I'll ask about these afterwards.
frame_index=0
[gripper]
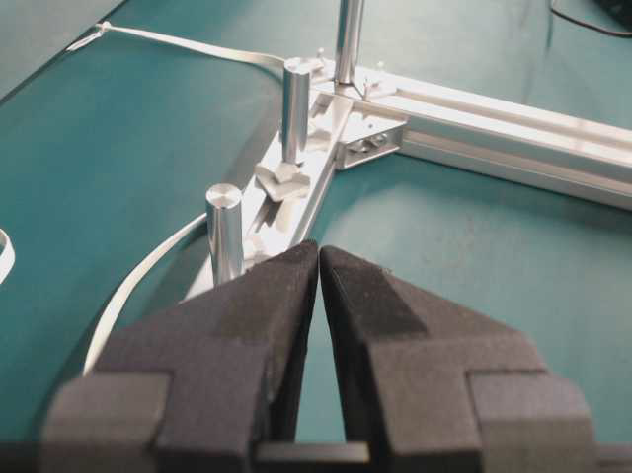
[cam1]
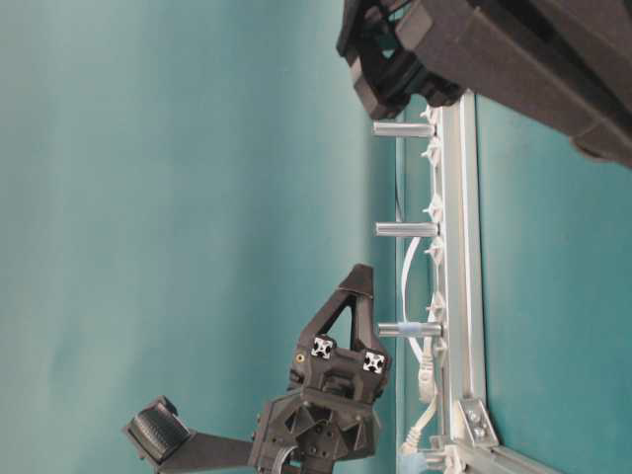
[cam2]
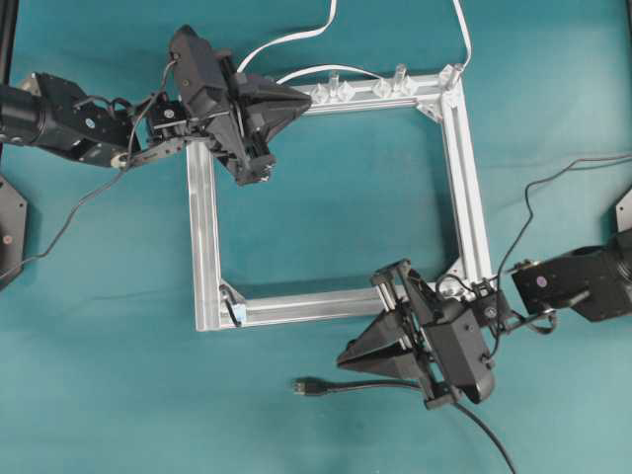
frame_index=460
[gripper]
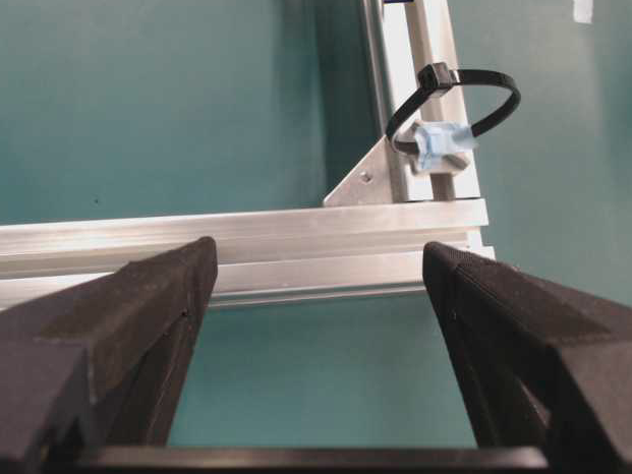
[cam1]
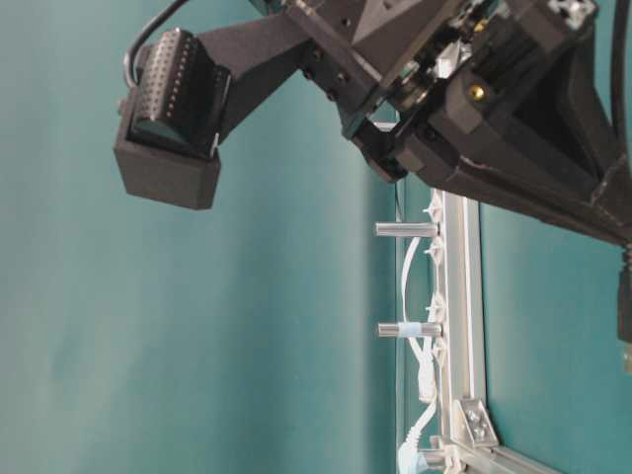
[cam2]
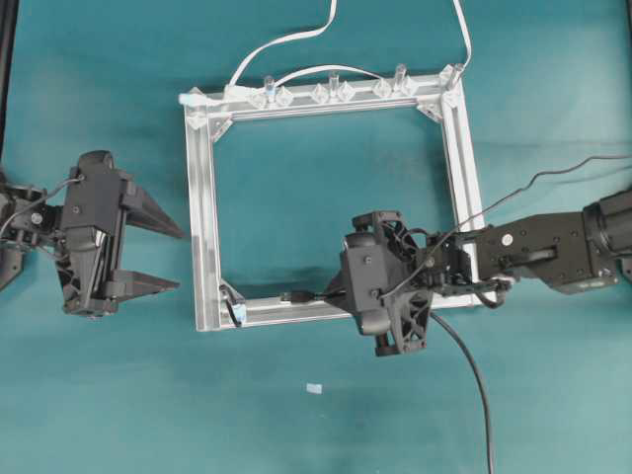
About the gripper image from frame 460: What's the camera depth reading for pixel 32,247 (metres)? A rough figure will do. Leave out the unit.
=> 0.22
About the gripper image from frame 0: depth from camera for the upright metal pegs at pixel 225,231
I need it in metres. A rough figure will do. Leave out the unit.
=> 0.21
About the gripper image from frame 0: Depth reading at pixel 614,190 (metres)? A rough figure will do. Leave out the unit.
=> 0.32
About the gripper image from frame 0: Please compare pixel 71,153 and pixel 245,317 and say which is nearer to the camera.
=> pixel 245,317
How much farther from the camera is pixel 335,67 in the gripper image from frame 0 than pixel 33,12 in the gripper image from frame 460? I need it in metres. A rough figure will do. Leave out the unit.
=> 0.08
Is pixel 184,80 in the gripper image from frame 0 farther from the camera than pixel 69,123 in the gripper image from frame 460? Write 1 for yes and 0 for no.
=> 1
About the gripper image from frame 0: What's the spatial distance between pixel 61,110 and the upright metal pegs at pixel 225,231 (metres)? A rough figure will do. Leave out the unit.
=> 0.20
